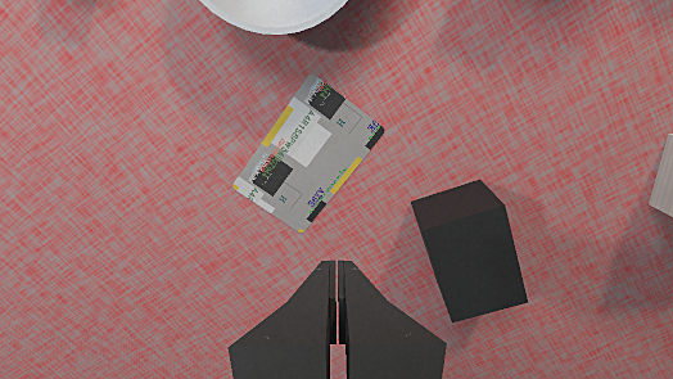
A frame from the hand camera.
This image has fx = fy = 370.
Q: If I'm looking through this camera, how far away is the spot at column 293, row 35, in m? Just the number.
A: 0.195
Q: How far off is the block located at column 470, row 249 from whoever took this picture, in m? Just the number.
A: 0.197
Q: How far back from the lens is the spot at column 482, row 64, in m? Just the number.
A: 0.198
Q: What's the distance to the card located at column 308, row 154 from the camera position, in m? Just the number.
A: 0.219
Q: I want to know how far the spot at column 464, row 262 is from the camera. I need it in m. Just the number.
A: 0.200
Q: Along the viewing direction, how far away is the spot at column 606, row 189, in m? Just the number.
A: 0.222
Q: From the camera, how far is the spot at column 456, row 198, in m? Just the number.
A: 0.211
